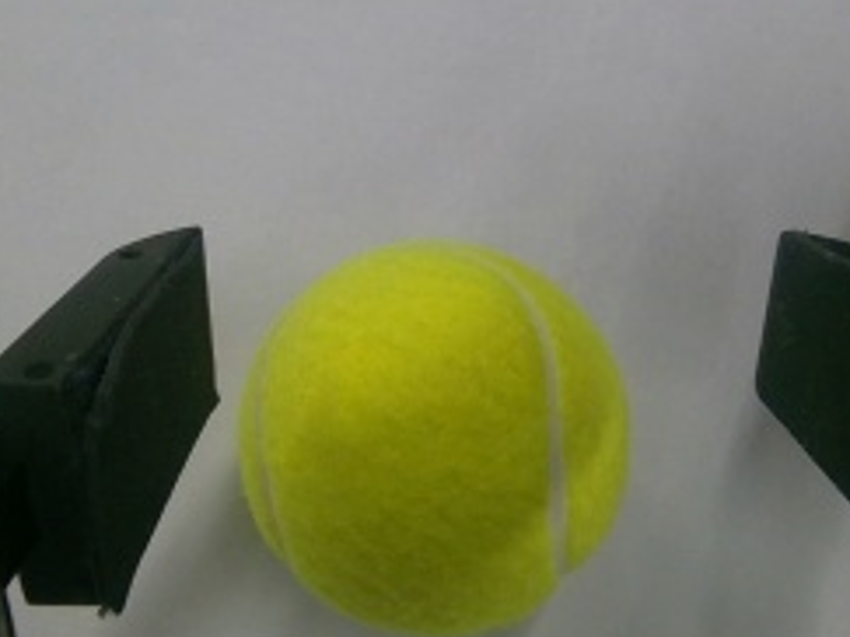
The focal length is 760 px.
what is distance of the tennis ball to the camera
(A) 4.1 in
(B) 1.1 in
(C) 2.2 in
(D) 7.7 in

A

From this photo, how wide is the tennis ball?
(A) 9.9 in
(B) 2.4 in
(C) 4.9 in
(D) 1.2 in

B

